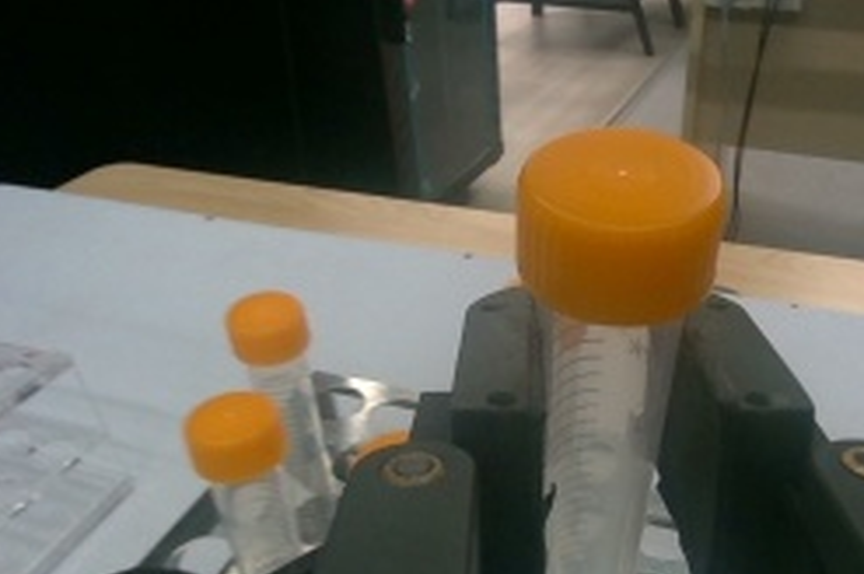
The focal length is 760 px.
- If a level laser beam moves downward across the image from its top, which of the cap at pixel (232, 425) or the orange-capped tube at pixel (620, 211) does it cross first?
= the orange-capped tube
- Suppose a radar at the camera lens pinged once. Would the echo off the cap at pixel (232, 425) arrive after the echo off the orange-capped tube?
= yes
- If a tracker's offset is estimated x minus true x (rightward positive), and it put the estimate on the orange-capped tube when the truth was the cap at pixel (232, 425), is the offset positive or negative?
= positive
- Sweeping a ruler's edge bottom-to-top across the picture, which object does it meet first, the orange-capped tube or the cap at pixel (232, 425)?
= the cap
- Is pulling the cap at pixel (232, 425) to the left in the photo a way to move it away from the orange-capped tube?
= yes
